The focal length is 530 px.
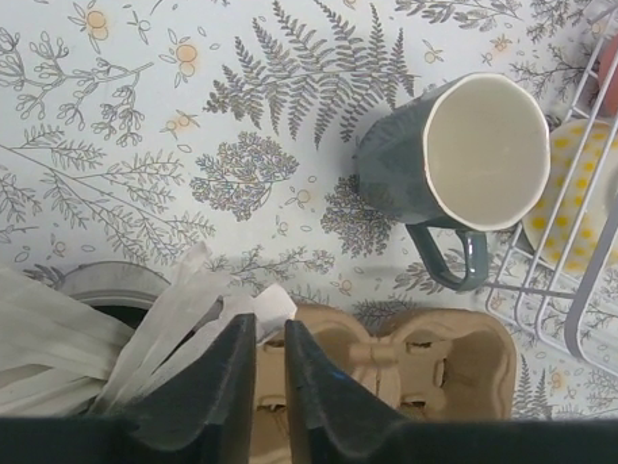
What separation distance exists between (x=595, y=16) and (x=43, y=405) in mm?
494

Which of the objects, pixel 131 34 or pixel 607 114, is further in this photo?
pixel 607 114

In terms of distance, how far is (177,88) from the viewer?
0.35 meters

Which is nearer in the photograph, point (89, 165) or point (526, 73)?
point (89, 165)

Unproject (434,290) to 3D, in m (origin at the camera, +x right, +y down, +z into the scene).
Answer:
(0.097, 0.045, 0.416)

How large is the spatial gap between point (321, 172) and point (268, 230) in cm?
5.6

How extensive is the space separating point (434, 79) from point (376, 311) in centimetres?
18.0

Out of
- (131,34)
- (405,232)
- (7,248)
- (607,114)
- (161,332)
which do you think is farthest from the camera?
(607,114)

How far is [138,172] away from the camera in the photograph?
33.9 centimetres

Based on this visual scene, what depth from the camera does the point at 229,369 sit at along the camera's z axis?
99 mm

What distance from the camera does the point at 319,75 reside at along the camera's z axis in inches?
14.96

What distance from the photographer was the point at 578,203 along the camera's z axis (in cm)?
38.6

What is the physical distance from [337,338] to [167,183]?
0.15 meters

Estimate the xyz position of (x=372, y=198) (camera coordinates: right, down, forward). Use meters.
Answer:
(0.042, -0.022, 0.363)

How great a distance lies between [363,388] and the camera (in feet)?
0.30

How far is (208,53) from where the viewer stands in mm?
353

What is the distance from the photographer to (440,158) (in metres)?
0.30
